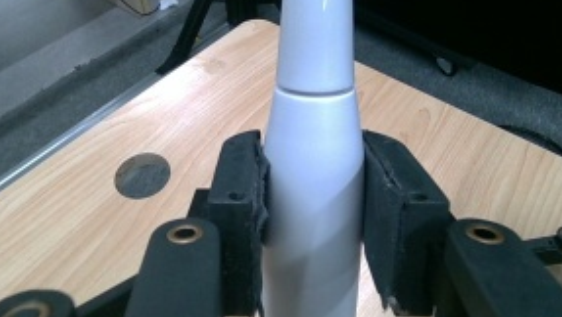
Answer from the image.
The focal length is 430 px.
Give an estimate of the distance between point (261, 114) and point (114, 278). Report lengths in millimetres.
199mm.
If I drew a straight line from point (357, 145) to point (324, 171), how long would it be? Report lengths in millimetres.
10mm.
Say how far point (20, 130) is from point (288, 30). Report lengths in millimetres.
1345mm.
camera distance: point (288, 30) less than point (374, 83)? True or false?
True.
